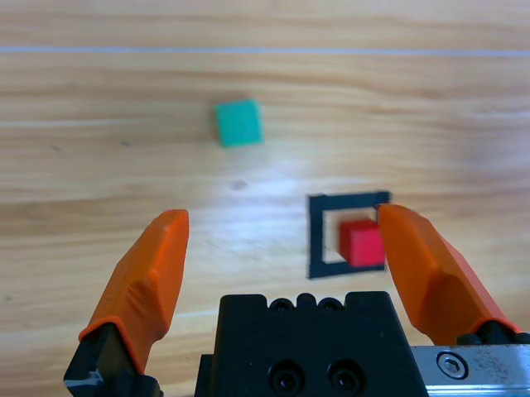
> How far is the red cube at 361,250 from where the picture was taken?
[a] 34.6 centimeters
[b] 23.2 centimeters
a
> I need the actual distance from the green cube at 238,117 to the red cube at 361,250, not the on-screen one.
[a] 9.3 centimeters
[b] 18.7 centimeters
b
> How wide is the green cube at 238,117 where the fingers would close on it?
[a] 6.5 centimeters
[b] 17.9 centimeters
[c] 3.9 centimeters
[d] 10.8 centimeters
c
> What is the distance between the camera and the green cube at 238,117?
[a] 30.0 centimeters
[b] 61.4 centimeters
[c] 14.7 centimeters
a
